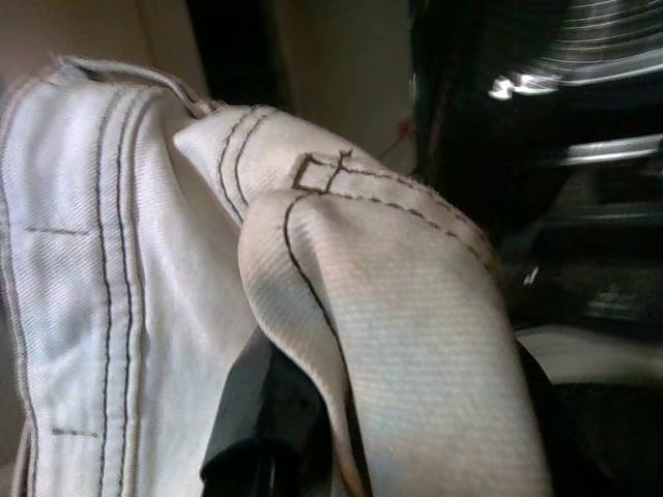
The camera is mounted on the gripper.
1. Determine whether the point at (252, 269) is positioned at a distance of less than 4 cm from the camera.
no
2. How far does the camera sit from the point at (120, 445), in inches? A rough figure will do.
4 in
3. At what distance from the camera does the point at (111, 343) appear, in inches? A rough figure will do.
4 in
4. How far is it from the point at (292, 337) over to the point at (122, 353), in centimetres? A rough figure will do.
6 cm
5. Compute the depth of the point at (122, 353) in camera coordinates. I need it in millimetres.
99 mm
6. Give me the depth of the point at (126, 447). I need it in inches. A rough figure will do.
4 in
